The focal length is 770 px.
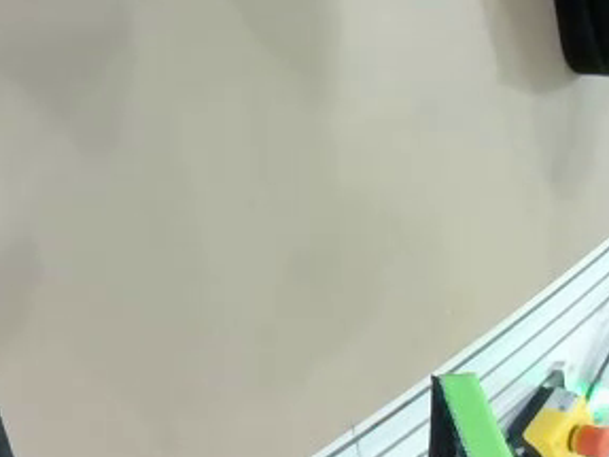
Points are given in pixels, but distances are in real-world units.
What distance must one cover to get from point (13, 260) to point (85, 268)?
3.5 centimetres

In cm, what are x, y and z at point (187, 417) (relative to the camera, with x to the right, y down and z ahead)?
(-5.7, 9.5, 37.4)

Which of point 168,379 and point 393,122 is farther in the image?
point 393,122

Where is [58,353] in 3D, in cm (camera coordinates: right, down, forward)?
(-10.9, 5.7, 32.8)

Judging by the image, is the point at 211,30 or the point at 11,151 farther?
the point at 211,30

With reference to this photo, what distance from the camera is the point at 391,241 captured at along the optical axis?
46.0 centimetres

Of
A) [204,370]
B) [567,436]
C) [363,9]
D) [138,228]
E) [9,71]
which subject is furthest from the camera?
[567,436]

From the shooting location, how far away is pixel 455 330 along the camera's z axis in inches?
19.89

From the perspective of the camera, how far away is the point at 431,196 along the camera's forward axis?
1.579ft

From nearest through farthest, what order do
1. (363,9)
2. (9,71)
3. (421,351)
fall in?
(9,71) < (363,9) < (421,351)

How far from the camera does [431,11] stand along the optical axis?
47.5 cm

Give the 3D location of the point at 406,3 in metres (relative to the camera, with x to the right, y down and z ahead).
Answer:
(0.065, -0.137, 0.459)

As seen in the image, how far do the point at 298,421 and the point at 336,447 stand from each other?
22.4 centimetres

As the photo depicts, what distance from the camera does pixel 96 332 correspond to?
34.0 centimetres

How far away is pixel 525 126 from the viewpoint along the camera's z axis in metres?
0.547

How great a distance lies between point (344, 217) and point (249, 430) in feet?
0.423

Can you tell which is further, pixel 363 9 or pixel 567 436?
pixel 567 436

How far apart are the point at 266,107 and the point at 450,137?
15.0 centimetres

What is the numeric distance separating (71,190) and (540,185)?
1.200 feet

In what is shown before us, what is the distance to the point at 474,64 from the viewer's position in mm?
505

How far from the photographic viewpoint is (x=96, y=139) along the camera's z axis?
33.4cm

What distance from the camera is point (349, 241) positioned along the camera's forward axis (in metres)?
0.438

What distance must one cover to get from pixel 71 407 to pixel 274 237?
13.7cm
